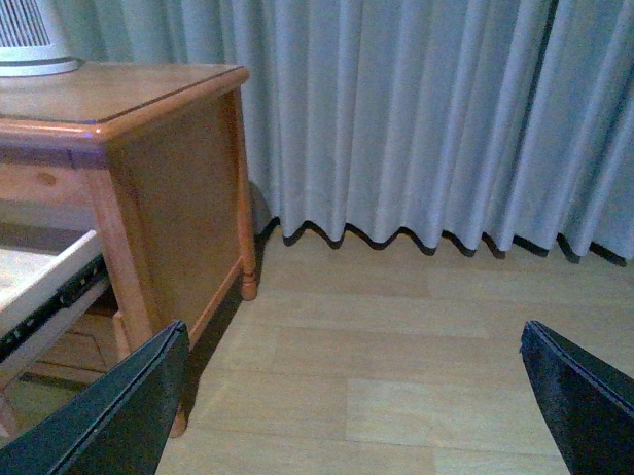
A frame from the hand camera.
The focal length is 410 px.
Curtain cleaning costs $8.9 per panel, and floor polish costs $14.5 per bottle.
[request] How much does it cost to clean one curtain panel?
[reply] Cleaning one curtain panel costs $8.9.
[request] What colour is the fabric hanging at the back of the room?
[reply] The fabric is a greyish blue.
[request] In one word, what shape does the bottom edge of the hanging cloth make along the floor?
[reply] Wavy
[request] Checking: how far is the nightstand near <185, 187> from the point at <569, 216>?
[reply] ~100.4 centimeters.
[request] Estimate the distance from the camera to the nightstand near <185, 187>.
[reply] ~56.4 centimeters.
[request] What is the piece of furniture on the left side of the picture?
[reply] It is a wooden cabinet or nightstand with a drawer pulled out.
